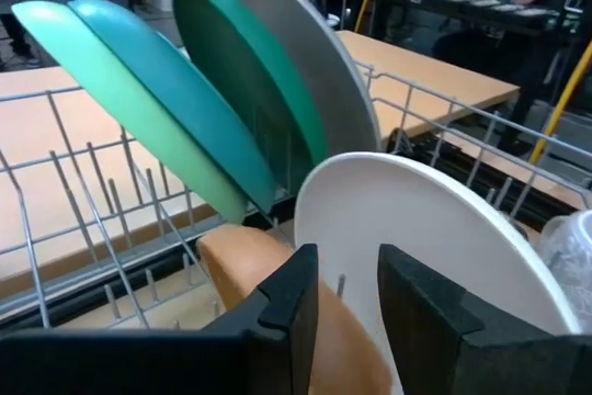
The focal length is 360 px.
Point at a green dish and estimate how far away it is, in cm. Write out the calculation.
Position in the image: (58, 29)
Edges: (119, 121), (148, 93)
Size in pixels = √((148 − 119)² + (121 − 93)²) = 40 px
True size ≈ 2.6 cm
Distance from the camera = focal length × true size ÷ size in pixels = 360 × 2.6 ÷ 40 = 23.4 cm
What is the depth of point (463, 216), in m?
0.17
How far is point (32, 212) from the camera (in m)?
0.45
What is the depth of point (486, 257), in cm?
16.7
